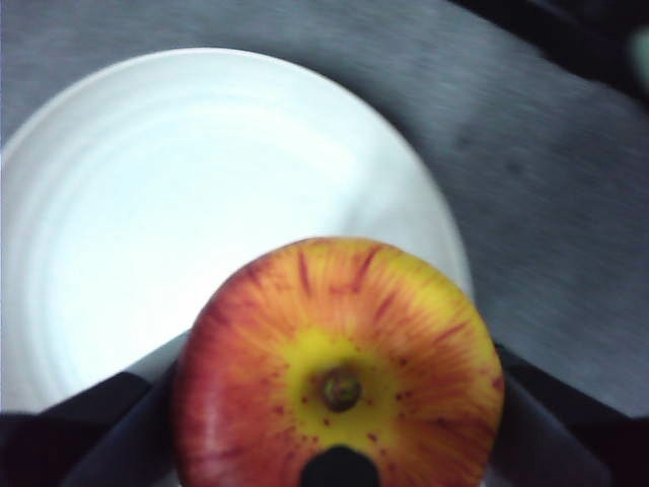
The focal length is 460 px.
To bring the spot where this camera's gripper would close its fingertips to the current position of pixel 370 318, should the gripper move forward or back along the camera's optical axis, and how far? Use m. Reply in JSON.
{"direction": "back", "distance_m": 0.046}

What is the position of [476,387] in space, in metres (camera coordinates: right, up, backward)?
(0.028, -0.028, -0.088)

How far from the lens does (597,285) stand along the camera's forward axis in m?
0.199

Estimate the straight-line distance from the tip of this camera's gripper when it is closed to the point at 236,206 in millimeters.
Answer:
94

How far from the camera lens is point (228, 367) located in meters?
0.084

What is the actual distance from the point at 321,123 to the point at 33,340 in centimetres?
15.6

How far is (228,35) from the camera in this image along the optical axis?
0.697 ft

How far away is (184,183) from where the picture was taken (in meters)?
0.207

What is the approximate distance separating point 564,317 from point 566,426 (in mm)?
131

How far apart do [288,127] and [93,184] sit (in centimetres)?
9.0

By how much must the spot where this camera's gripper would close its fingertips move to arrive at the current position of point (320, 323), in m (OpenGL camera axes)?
(-0.002, 0.011, 0.047)

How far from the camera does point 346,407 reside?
85 millimetres

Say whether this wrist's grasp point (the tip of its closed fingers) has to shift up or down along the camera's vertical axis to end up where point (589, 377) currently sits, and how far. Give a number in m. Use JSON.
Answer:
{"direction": "down", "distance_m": 0.033}

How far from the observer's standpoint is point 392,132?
0.585ft

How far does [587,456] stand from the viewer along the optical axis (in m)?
0.077

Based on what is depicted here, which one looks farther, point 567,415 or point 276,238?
point 276,238

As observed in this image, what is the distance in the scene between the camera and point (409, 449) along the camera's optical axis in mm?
84

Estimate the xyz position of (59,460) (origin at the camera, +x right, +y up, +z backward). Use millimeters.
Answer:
(-41, -33, -69)

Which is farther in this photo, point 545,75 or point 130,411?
point 545,75

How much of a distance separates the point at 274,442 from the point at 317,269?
0.106 ft

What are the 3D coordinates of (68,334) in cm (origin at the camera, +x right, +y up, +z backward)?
(-11.7, -4.1, -20.3)

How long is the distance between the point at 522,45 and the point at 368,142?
8.9 cm

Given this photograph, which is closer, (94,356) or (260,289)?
(260,289)

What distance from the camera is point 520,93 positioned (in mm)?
204

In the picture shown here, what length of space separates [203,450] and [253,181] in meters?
0.140
